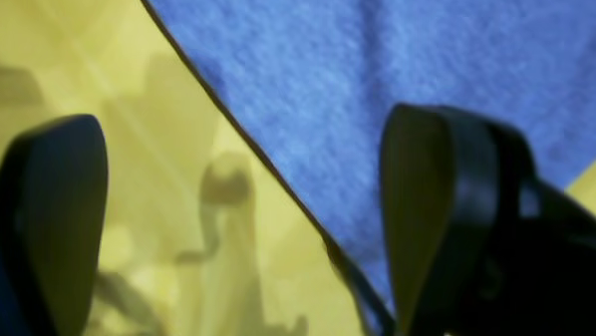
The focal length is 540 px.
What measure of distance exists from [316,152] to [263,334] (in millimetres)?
80

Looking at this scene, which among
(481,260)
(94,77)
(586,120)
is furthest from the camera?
(586,120)

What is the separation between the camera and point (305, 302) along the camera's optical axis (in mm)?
232

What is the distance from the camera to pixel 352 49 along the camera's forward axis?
22.7cm

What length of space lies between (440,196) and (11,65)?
0.171 m

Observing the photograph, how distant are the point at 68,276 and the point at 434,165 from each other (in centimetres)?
6.3

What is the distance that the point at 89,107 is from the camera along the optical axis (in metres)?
0.199

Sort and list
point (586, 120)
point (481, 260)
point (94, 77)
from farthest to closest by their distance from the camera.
point (586, 120), point (94, 77), point (481, 260)

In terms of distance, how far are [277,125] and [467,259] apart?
0.148 metres

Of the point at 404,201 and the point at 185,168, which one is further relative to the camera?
the point at 185,168

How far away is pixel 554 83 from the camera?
265 millimetres

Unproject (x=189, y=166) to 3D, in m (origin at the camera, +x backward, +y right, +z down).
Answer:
(-0.212, -0.043, -0.001)

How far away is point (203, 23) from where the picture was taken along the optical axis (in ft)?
0.678

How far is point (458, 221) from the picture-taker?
0.076 meters

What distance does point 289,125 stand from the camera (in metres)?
0.221

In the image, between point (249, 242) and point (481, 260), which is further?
point (249, 242)

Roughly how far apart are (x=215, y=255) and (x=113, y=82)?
79 mm

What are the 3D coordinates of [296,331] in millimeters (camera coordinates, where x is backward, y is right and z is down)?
(-232, -1, 71)

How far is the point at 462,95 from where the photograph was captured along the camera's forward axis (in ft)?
0.816

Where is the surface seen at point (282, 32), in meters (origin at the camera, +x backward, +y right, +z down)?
(-0.216, -0.007, -0.053)

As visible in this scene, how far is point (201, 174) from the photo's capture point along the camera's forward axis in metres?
0.214

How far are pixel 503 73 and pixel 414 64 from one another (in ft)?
0.154
